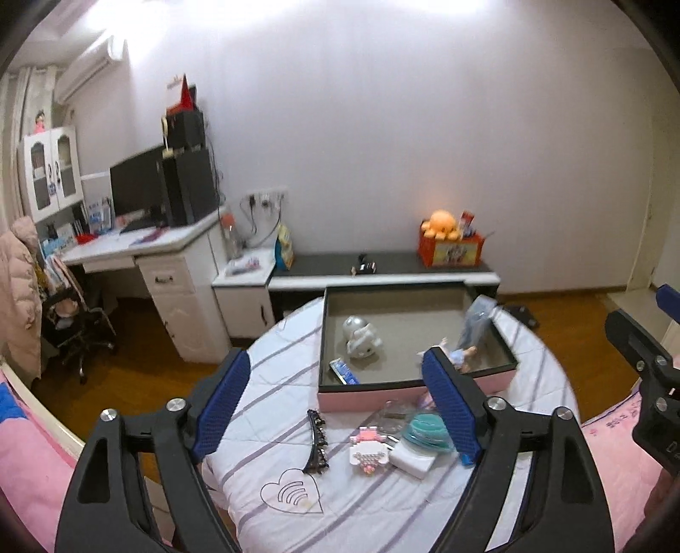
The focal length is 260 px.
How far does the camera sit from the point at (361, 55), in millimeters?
955

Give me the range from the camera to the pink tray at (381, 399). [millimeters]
298

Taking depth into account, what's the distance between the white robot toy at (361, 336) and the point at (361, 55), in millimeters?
1351

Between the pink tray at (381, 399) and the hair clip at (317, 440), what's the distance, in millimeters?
94

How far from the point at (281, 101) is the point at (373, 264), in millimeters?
972

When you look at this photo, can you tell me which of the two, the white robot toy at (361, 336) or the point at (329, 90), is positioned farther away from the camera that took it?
point at (329, 90)

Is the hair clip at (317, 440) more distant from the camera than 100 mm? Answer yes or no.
yes

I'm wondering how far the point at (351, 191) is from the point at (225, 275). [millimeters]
788

